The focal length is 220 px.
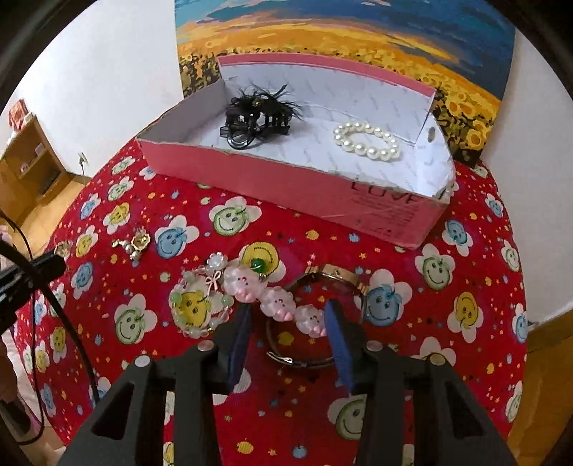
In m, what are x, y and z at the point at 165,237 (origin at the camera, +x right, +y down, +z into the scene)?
(-0.098, -0.009, 0.158)

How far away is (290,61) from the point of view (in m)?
0.186

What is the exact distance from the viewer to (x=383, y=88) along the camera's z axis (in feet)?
0.570

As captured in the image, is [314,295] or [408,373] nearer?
[408,373]

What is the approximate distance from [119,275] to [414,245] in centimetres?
23.3

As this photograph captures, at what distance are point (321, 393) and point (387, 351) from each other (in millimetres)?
56

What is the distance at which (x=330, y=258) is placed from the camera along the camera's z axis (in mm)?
146

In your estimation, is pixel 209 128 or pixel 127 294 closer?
pixel 127 294

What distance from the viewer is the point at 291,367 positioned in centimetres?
11.1

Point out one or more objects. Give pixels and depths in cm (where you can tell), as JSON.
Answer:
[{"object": "pink pig-bead bracelet", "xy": [278, 301]}, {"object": "gold-and-dark bangle", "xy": [337, 274]}, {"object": "white pearl bracelet", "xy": [367, 142]}, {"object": "wooden shelf", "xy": [33, 161]}, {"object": "pink box", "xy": [272, 183], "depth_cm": 14.5}, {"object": "green-bead flower bracelet", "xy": [199, 305]}]

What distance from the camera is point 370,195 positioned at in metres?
0.120

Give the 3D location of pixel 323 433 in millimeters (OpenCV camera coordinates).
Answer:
(20, 103, 89)

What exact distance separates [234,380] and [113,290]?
13.9 cm

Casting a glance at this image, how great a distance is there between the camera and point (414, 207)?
11.5 centimetres

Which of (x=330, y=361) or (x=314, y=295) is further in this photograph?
(x=314, y=295)

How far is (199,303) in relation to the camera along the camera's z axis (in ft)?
0.429

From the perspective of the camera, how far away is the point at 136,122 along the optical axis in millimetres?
457

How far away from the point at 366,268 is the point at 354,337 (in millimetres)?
68
